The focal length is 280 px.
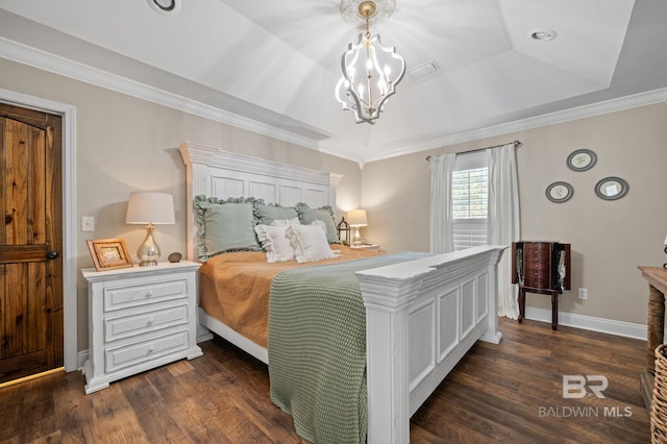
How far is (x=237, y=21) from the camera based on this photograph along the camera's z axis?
88.7 inches

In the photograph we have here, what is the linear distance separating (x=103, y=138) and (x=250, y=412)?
2431 mm

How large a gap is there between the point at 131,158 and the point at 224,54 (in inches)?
48.5

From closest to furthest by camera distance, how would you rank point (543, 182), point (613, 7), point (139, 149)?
point (613, 7)
point (139, 149)
point (543, 182)

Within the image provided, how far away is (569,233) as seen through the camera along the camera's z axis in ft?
10.5

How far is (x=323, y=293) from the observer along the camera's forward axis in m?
1.46

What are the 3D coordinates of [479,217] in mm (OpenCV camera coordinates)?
(1961, -63, 3814)

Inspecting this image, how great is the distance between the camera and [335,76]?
3.19m

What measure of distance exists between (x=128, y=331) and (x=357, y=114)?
238 cm

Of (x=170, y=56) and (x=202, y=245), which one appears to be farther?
(x=202, y=245)

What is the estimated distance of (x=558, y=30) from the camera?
2.21 m

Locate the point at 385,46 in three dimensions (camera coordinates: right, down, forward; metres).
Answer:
(0.50, -1.69, 2.74)

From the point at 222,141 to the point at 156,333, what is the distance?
2.04 m

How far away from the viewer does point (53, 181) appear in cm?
221

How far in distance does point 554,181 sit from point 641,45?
1466mm

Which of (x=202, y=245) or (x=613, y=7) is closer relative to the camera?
(x=613, y=7)

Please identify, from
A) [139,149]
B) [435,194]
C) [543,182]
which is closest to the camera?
[139,149]

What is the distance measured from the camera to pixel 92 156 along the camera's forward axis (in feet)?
7.64

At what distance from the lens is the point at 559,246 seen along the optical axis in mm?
3076

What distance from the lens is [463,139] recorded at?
394 centimetres

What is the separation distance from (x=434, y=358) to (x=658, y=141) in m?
3.23

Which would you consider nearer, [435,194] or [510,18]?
[510,18]

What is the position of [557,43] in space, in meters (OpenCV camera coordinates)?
(1.85, -1.48, 2.35)
